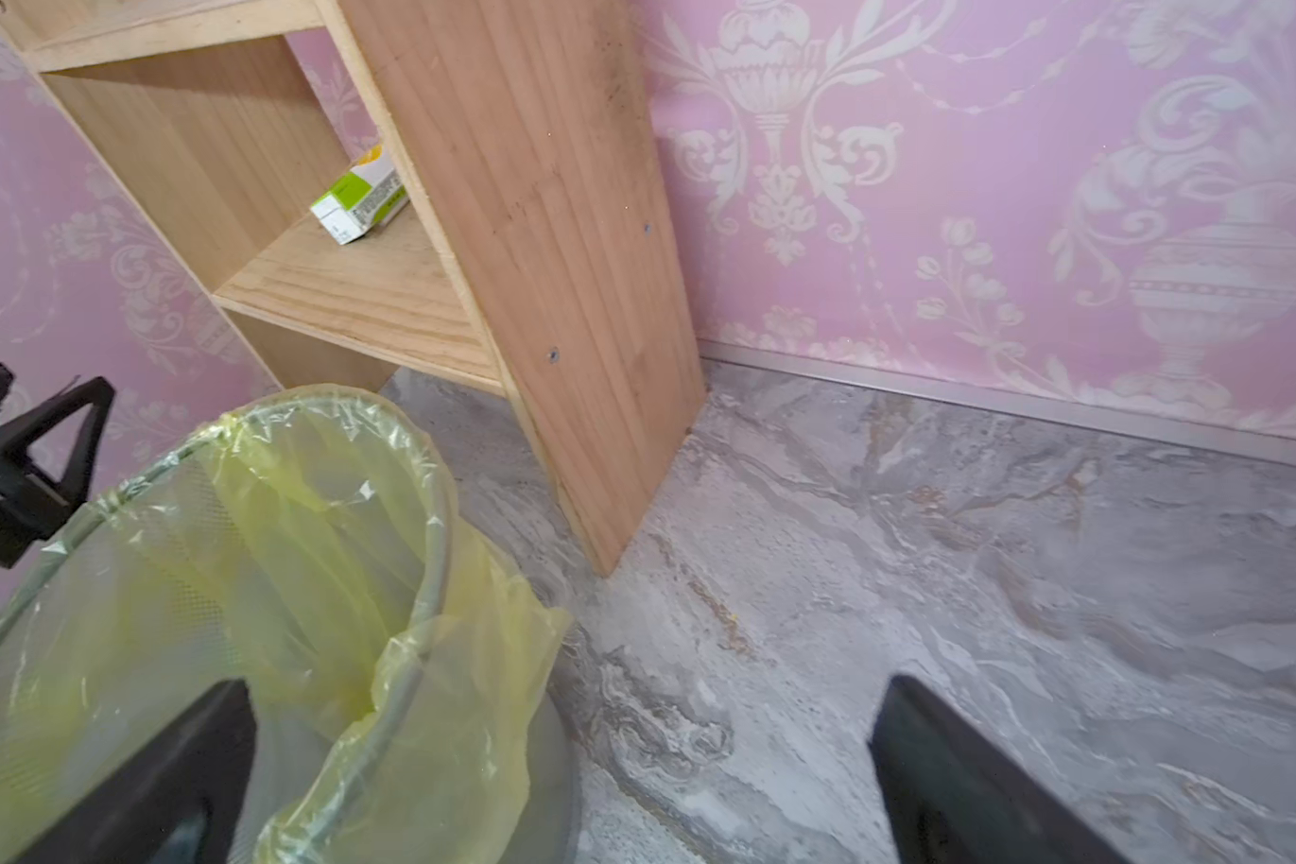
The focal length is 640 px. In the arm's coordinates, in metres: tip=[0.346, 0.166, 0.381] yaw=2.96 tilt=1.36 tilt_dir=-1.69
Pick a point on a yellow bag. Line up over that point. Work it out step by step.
Yellow bag: pixel (285, 560)
Spot straight below the gripper: below the image
Offset right in the image ≈ -0.220 m
Offset up in the image ≈ 0.177 m
Image right, in the arm's axes = (cos(yaw), sin(yaw)) = (cos(2.96), sin(2.96)) = (-0.984, 0.181)
Image up, in the arm's axes = (-sin(yaw), cos(yaw)) = (-0.181, -0.984)
Move = offset right * image right + offset up * image up = -0.220 * (-0.984, 0.181) + 0.177 * (-0.181, -0.984) = (0.184, -0.214) m
New position = tip + move = (0.346, 0.166) + (0.184, -0.214) = (0.530, -0.048) m
Distance to move = sqrt(0.184^2 + (-0.214)^2) = 0.282 m
Lined up already (within 0.02 m)? 0.282 >= 0.02, so no
